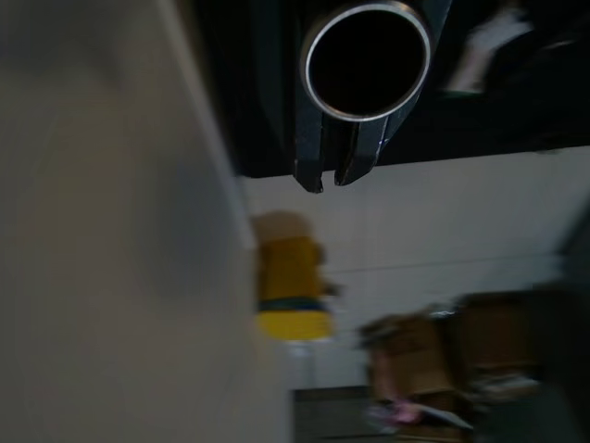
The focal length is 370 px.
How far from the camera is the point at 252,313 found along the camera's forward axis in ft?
3.300

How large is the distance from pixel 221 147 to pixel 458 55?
0.538 metres

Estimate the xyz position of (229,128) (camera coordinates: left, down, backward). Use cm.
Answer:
(15.7, -22.2, -87.8)

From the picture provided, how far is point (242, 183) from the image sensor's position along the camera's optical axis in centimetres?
98.4

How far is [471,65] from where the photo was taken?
73.3 centimetres

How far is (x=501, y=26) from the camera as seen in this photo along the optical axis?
69.3 cm

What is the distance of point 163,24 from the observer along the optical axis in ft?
1.946

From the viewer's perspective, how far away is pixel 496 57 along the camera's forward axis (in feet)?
2.504

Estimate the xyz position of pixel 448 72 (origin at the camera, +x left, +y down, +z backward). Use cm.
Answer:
(-32.6, -31.6, -78.2)

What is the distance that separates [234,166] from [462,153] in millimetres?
579

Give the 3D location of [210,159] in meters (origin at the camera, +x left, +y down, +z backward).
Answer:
(0.183, -0.135, -0.801)

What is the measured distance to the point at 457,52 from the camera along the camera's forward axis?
75.1cm

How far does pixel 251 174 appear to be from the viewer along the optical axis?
97.9 cm

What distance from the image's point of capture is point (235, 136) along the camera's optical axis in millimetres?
893
